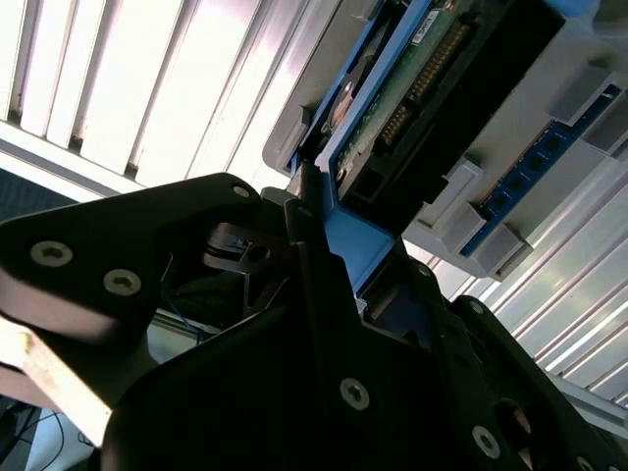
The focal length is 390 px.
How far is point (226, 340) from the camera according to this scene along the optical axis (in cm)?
7.1

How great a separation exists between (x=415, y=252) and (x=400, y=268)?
0.194m

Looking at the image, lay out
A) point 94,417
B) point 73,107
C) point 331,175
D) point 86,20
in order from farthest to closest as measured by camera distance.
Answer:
point 73,107 > point 86,20 > point 331,175 > point 94,417

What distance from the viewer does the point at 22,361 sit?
6.8 cm

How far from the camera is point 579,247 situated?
1.019 ft

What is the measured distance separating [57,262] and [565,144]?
0.881 ft

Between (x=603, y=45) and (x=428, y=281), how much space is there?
0.219 metres

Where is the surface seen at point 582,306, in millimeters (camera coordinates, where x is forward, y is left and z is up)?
(342, -240, -65)

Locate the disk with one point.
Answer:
(388, 108)

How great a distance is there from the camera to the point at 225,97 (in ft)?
0.829

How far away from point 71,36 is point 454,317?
0.878 feet

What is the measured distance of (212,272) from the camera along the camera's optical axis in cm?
10.4

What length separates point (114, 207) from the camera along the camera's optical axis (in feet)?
0.272

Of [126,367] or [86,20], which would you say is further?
[86,20]

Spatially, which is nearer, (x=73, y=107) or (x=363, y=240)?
(x=363, y=240)

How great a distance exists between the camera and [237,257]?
0.106m

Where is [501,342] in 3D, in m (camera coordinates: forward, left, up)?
(0.107, -0.052, -0.030)

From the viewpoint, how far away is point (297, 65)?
9.54 inches
